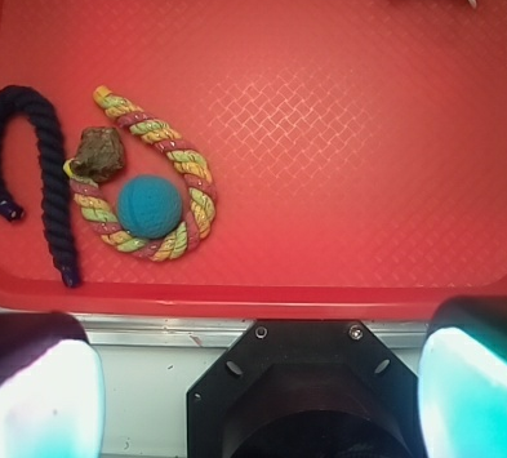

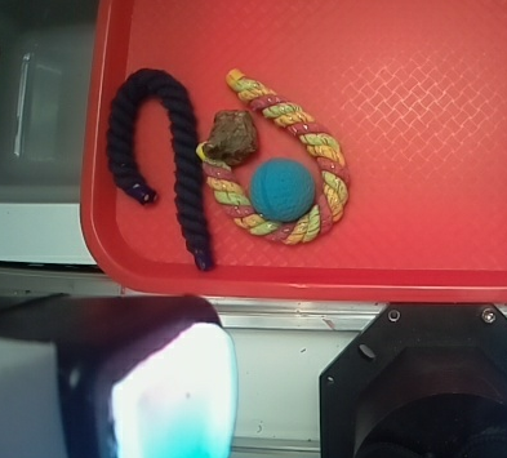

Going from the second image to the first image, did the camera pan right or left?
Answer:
right
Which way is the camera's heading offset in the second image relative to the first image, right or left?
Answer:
left
